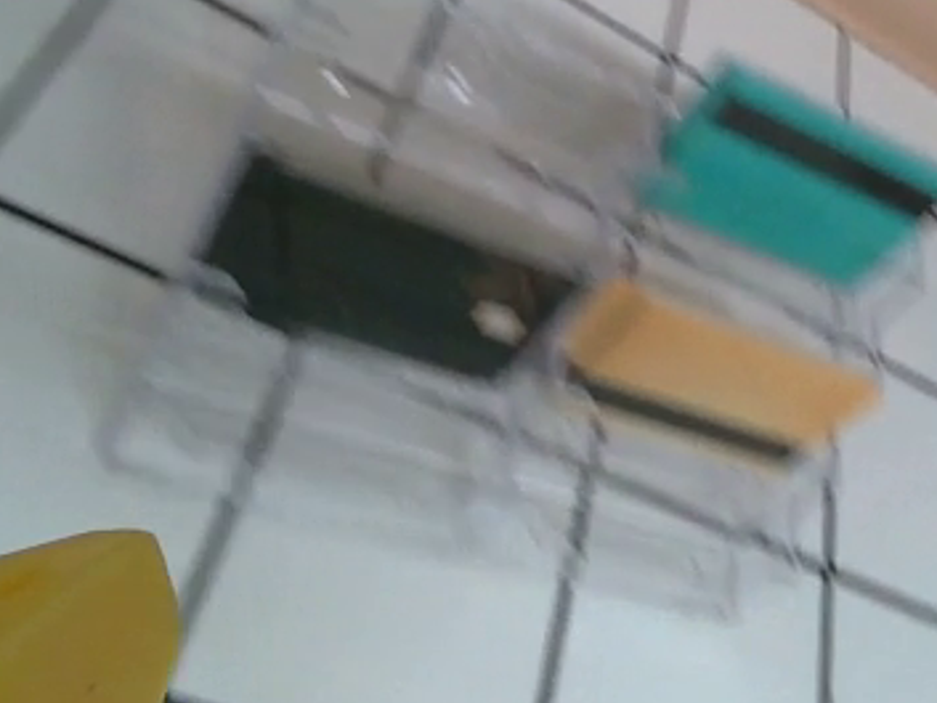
If the picture were rotated 90 degrees clockwise, would the teal card at <794, 173> appear below or above the black card at <357, 274>?
Below.
Which is horizontally closer to the image's right edge, the black card at <357, 274> or the teal card at <794, 173>?
The teal card.
If a gradient fades the image to black at its bottom edge, which of the teal card at <794, 173> or the tan card at <715, 375> would be dimmed more?
The tan card.
If you stood beside the camera facing the same way as the lens, which side is the tan card at <715, 375> on, left or right?
Right.
